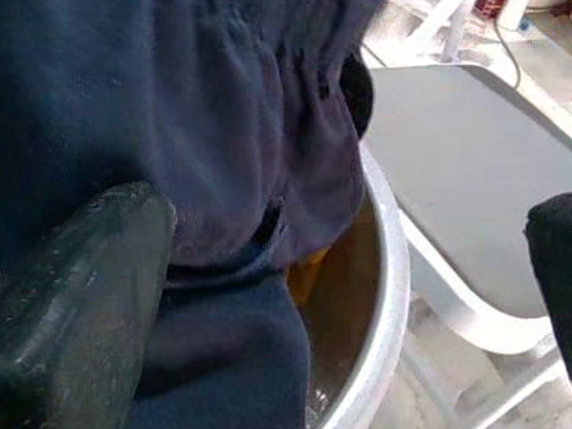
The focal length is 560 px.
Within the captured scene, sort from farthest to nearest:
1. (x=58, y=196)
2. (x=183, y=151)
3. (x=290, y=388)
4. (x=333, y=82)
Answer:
(x=333, y=82)
(x=290, y=388)
(x=183, y=151)
(x=58, y=196)

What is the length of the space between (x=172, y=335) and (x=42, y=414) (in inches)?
2.47

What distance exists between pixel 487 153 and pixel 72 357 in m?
0.66

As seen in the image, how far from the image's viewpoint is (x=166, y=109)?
0.12 meters

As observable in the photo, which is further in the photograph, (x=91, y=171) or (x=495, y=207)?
(x=495, y=207)

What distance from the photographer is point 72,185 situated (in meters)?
0.10

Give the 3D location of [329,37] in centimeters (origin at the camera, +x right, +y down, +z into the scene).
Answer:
(1.2, -5.1, 16.0)

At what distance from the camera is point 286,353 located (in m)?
0.15

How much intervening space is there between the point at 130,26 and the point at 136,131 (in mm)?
21

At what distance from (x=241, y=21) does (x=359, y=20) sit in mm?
45

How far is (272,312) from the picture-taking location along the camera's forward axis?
157 mm

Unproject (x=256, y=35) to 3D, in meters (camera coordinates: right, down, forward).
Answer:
(-0.008, -0.045, 0.140)

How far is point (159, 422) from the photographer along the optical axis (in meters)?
0.13

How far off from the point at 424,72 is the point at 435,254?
13.89 inches

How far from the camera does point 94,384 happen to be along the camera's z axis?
0.237ft

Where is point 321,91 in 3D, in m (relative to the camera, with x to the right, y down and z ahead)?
(0.011, -0.038, 0.175)

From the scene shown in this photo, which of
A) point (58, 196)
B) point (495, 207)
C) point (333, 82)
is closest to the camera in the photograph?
point (58, 196)

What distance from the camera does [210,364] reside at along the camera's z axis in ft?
0.43

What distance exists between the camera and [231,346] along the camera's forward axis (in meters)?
0.14

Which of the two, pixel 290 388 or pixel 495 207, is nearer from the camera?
pixel 290 388

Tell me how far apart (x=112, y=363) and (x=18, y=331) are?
0.057ft

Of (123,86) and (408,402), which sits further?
(408,402)

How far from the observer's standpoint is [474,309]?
0.48 metres
